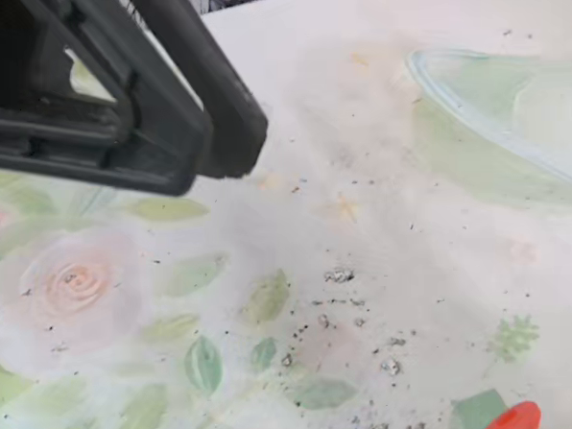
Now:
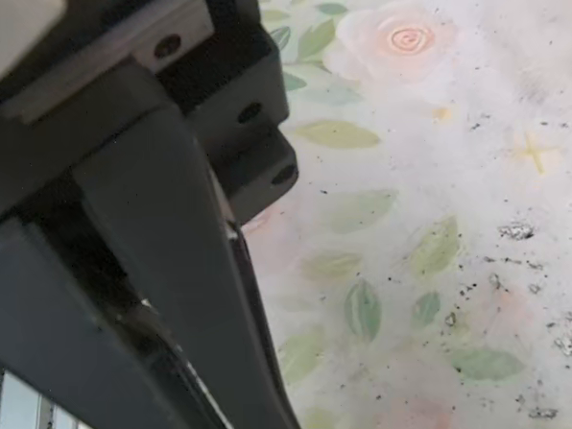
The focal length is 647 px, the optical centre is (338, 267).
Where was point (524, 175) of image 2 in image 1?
[341, 227]
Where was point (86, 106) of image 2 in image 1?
moved
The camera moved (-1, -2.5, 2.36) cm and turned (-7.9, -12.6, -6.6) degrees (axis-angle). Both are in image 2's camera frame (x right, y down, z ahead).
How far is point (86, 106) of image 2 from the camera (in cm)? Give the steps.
Match in image 1: it moved, so can't triangulate
Estimated depth ≈ 10.8 cm
